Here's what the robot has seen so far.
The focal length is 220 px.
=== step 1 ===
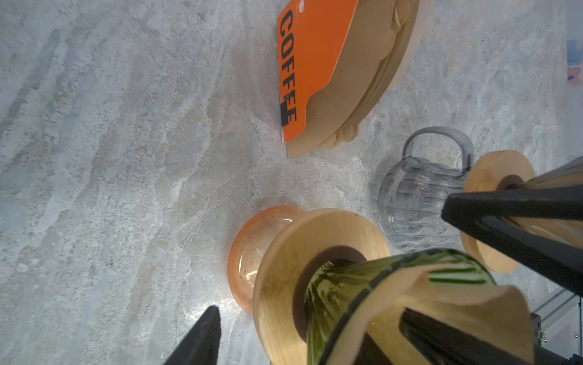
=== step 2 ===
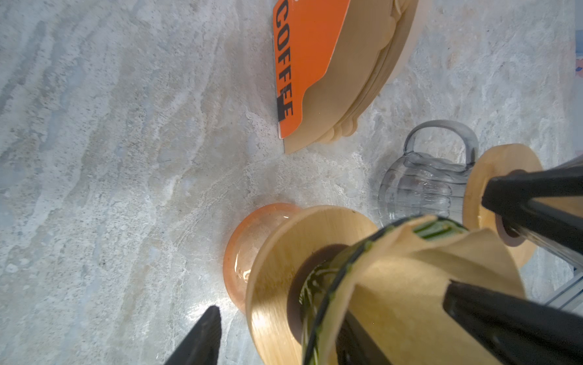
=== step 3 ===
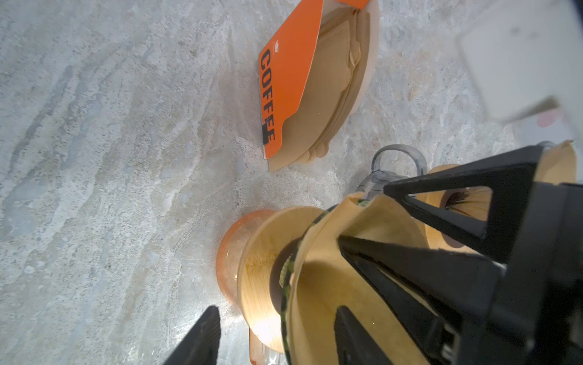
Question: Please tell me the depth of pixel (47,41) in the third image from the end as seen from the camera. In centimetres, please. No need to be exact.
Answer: 15

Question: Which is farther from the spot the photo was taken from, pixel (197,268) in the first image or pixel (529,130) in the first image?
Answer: pixel (529,130) in the first image

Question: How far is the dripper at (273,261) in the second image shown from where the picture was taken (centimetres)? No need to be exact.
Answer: 11

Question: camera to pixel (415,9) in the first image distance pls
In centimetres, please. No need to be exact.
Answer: 17

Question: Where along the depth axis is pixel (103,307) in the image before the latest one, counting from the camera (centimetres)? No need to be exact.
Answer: 16

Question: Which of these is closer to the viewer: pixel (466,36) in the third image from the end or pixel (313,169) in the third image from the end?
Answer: pixel (313,169) in the third image from the end

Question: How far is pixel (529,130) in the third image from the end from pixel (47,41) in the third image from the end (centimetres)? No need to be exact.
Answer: 67

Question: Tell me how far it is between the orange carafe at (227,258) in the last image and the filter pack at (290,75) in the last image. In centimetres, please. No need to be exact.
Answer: 18

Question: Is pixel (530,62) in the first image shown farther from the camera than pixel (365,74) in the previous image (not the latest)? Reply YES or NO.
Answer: YES

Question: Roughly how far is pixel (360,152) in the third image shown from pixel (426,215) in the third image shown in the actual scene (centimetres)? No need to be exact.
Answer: 18

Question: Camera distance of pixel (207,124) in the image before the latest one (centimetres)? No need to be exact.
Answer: 19

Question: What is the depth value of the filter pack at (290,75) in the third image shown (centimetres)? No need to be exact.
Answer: 20

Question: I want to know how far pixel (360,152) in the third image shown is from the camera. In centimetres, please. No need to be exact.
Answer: 33

